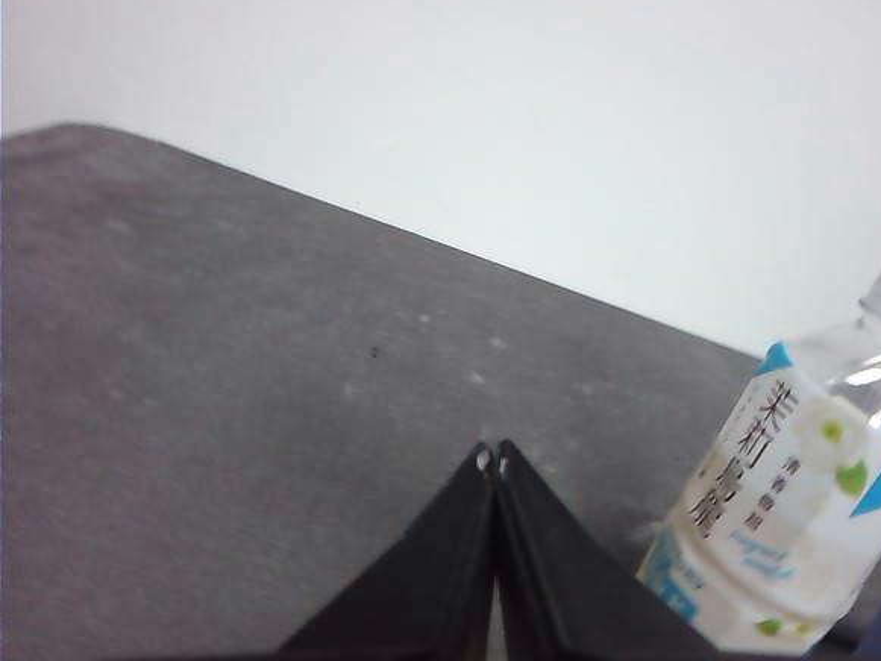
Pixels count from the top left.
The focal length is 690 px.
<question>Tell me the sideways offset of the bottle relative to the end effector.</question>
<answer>Right by 10.1 centimetres</answer>
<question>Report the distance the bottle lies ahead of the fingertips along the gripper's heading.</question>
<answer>Approximately 7.3 centimetres</answer>
